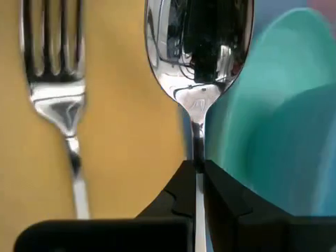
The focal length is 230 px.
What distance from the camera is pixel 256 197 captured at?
68mm

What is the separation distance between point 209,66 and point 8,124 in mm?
97

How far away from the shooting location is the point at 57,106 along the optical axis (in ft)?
0.390

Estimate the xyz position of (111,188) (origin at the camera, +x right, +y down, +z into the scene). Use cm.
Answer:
(-3.6, 4.0, 14.7)

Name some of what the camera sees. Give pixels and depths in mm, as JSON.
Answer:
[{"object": "fork", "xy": [60, 92], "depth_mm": 119}, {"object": "spoon", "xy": [197, 48], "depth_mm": 97}, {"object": "plate", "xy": [277, 83], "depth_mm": 256}, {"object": "napkin", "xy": [123, 140], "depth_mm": 147}]

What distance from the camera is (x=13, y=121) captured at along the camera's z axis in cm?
10.9

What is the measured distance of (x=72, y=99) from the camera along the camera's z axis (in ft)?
0.403

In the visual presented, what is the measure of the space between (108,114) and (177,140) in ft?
0.195

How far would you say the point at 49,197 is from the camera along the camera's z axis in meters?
0.122

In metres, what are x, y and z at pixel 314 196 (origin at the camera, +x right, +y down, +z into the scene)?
(0.103, 0.049, 0.155)

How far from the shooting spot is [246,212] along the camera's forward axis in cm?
5.9

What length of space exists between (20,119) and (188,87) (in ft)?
0.270

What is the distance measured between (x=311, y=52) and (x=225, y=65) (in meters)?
0.220

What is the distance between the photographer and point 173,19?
0.303 ft

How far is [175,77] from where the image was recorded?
100mm

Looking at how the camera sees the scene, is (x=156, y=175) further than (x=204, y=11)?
Yes

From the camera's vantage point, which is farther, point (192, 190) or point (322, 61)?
point (322, 61)

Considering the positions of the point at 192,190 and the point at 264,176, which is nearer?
the point at 192,190
